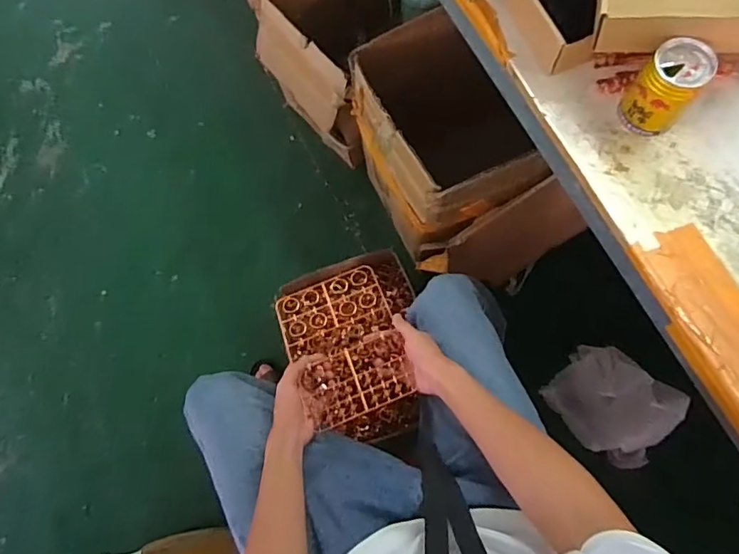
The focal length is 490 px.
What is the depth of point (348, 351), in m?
0.713
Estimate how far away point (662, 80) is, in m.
0.507
